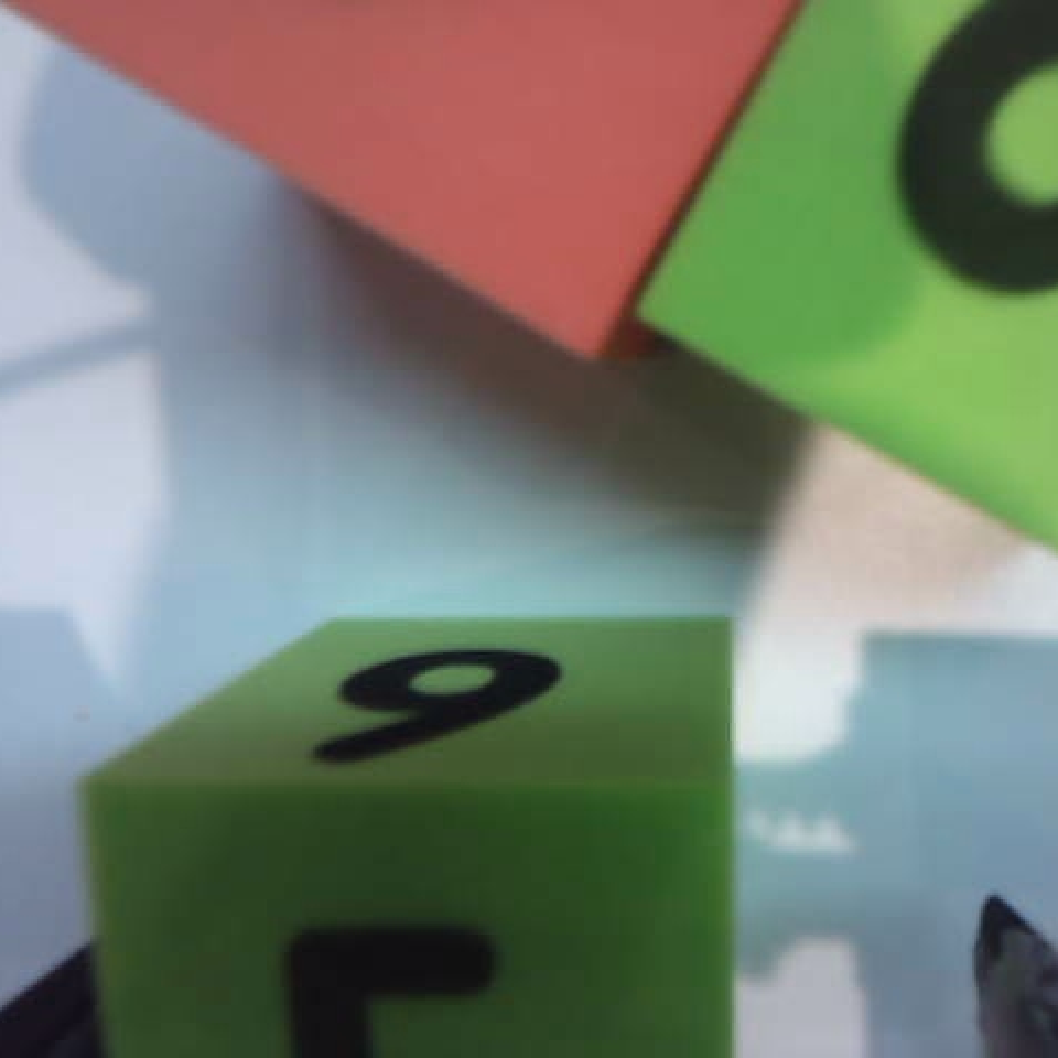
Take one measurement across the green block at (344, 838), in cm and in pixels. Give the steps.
True span ≈ 5.1 cm
Edge pixels: (91, 838), (730, 838)
Apparent span = 730 - 91 = 639 px
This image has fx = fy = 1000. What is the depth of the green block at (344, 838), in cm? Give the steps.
Distance from the camera = focal length · true span / apparent span = 1000 · 5.1 / 639 = 8.0 cm
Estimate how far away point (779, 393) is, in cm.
7.3
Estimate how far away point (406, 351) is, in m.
0.13
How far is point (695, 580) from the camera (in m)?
0.13
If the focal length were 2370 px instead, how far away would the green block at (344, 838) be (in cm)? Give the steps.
Distance from the camera = focal length · true span / apparent span = 2370 · 5.1 / 639 = 18.9 cm
